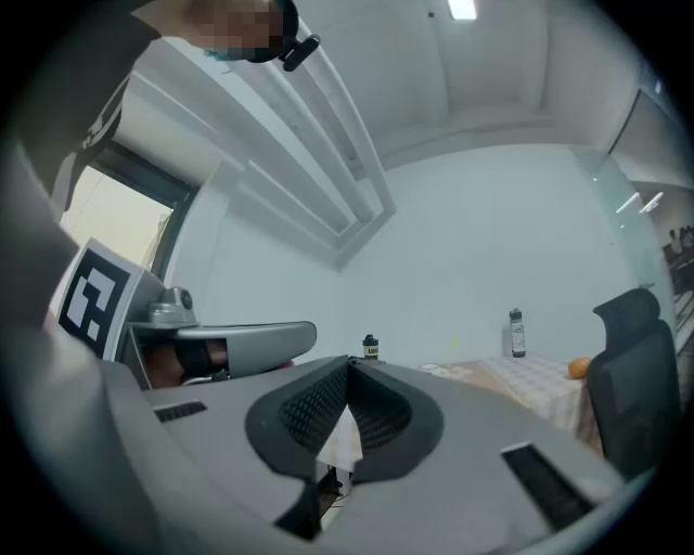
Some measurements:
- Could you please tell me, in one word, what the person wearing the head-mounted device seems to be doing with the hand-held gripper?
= Demonstrating
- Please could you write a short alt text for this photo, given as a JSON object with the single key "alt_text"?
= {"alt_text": "Fisheye view past the jaws of a gripper towards a table with a checked cloth in a white-walled room, with an office chair on the right."}
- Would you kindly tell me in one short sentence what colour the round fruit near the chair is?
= The round fruit is orange.
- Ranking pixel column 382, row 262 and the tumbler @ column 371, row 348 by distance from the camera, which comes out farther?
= pixel column 382, row 262
